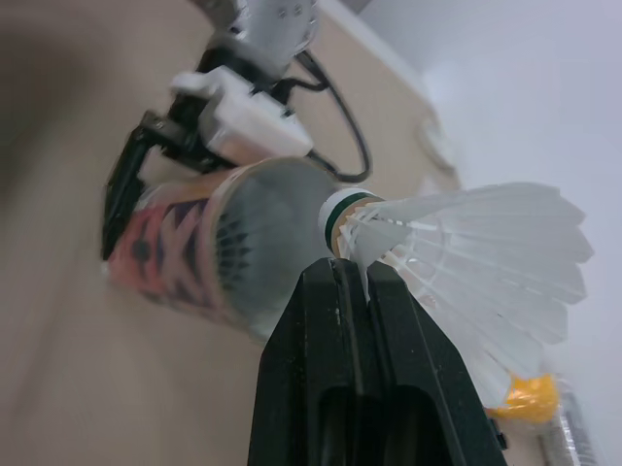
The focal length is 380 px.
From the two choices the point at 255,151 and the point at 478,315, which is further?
the point at 255,151

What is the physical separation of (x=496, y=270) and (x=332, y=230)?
0.174ft

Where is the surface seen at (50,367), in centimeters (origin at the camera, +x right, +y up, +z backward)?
(-13.6, -7.0, -19.4)

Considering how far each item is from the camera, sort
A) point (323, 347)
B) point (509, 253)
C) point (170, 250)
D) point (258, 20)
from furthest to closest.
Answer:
point (258, 20) → point (170, 250) → point (509, 253) → point (323, 347)

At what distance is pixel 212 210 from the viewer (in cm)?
13.6

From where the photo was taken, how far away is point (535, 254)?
0.112m

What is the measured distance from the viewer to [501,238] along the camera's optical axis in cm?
11.3

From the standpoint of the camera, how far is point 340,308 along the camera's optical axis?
69 millimetres

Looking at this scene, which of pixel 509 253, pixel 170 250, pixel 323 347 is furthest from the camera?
pixel 170 250

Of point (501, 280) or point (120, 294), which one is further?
point (120, 294)

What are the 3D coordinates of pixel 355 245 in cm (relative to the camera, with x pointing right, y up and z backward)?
(1.2, -0.3, -10.4)

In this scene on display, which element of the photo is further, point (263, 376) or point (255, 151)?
point (255, 151)

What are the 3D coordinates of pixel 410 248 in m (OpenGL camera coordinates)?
(0.032, -0.005, -0.124)

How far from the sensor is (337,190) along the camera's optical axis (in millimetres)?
143

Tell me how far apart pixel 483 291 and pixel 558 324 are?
24mm

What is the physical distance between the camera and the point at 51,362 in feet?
0.642

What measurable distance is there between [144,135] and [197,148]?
0.028m

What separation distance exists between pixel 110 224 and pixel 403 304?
188mm

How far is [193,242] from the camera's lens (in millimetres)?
144

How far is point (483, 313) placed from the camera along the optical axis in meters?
0.123

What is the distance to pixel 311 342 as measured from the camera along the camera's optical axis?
2.42 inches

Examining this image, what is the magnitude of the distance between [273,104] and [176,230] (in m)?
0.086
